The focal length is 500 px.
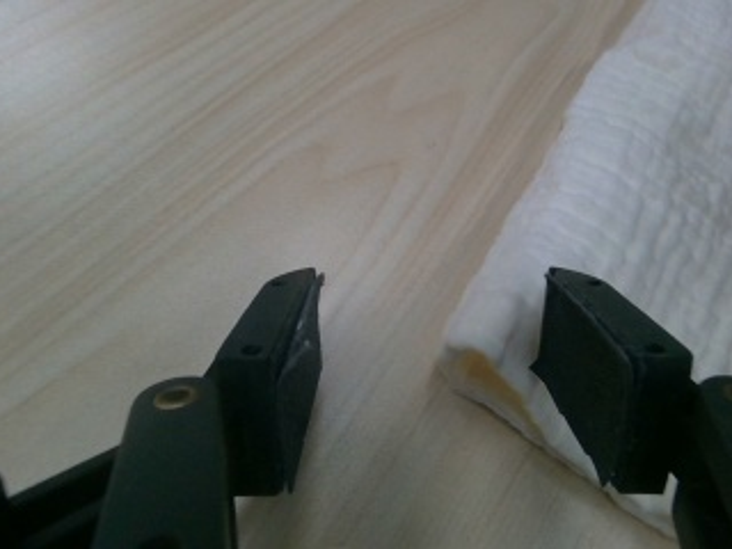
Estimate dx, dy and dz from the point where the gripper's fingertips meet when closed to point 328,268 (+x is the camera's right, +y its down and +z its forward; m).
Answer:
(-0.024, -0.009, 0.021)

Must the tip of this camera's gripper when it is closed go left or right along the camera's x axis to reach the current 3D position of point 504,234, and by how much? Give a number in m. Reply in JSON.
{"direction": "right", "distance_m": 0.025}

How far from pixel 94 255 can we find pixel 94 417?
0.135 ft

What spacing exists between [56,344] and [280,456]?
73 millimetres

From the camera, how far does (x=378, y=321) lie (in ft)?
0.423

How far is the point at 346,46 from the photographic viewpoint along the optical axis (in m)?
0.175

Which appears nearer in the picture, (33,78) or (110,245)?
(110,245)

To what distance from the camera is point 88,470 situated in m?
0.063

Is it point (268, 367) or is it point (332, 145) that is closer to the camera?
point (268, 367)

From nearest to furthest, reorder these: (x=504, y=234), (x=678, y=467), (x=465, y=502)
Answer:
(x=678, y=467), (x=465, y=502), (x=504, y=234)

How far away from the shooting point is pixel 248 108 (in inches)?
6.13

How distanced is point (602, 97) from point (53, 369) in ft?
0.578

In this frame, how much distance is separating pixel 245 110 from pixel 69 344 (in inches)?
3.29

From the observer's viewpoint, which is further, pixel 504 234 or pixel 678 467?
pixel 504 234

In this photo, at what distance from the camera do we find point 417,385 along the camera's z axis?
12.2cm

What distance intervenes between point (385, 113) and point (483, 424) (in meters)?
0.102

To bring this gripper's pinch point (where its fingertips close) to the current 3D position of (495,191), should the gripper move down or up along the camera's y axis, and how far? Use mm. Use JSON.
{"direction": "up", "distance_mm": 34}

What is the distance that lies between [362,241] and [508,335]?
0.181ft

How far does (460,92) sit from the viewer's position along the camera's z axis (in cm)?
17.2

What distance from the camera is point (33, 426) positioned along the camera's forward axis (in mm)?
108

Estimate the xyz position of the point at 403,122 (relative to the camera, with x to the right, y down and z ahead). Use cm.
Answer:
(1.2, -5.0, 16.2)

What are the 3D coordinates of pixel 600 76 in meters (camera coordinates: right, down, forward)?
(0.082, -0.069, 0.169)

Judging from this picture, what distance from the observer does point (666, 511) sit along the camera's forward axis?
0.320 feet

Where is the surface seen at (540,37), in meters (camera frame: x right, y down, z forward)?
(0.069, -0.094, 0.193)

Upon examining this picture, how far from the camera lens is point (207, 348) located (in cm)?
12.0

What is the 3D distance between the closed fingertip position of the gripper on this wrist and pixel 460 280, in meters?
0.028

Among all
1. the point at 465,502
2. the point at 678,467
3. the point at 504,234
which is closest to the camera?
the point at 678,467
